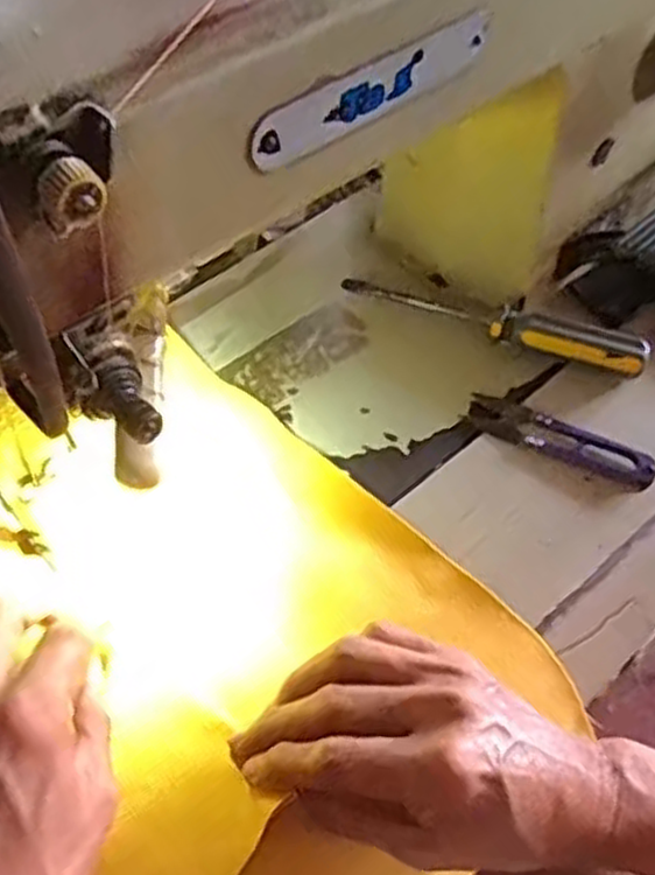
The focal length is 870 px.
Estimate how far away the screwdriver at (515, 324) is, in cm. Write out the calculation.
Opposite edges: (342, 283), (648, 361)
True size parallel to the image plane ≈ 17.2 cm
Size in the image = √((648 - 342)² + (361 - 283)²) = 316 px
Distance from the camera = focal length · true size / size in the image = 870 · 17.2 / 316 = 47.4 cm
